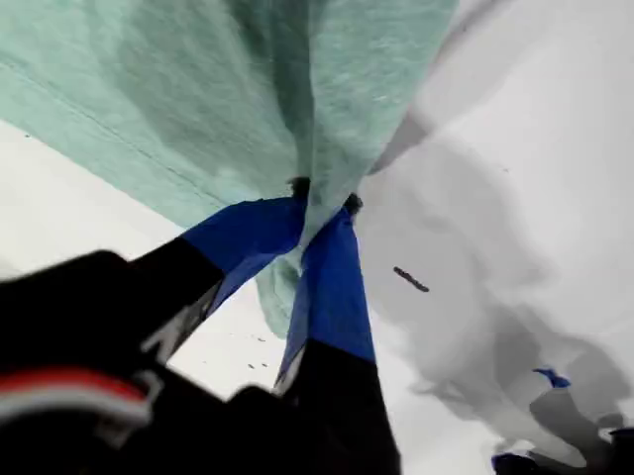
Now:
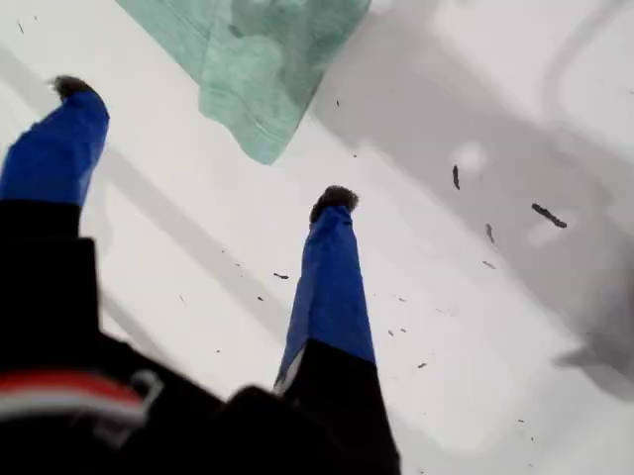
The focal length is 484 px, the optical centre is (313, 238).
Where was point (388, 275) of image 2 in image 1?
[245, 317]
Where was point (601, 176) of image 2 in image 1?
[464, 250]
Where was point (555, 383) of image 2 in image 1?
[415, 407]
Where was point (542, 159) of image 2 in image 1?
[403, 229]
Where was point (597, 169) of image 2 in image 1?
[460, 243]
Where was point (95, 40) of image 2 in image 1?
out of view
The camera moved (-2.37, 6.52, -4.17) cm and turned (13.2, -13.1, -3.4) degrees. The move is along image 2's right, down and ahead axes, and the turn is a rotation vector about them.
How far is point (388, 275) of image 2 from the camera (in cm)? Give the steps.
In image 1: (245, 317)
Lens distortion: small
Without the rotation = (245, 317) rotated by (-13.2, 13.1, 3.4) degrees = (348, 436)
Shift in y = 436 - 275 = 161 px
Pixels from centre = 436 - 238 = 198 px
Depth = (focal length × move down - pixels from centre × move ahead) / shift = (484 × 6.52 - 198 × (-4.17)) / 161 = (3155.68 - (-825.66)) / 161 = 3981.34 / 161 = 24.7 cm
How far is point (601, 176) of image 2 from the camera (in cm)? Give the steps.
In image 1: (464, 250)
Lens distortion: small
Without the rotation = (464, 250) rotated by (-13.2, 13.1, 3.4) degrees = (602, 387)
Shift in y = 387 - 176 = 211 px
Pixels from centre = 387 - 238 = 149 px
Depth = (focal length × move down - pixels from centre × move ahead) / shift = (484 × 6.52 - 149 × (-4.17)) / 211 = (3155.68 - (-621.33)) / 211 = 3777.01 / 211 = 17.9 cm
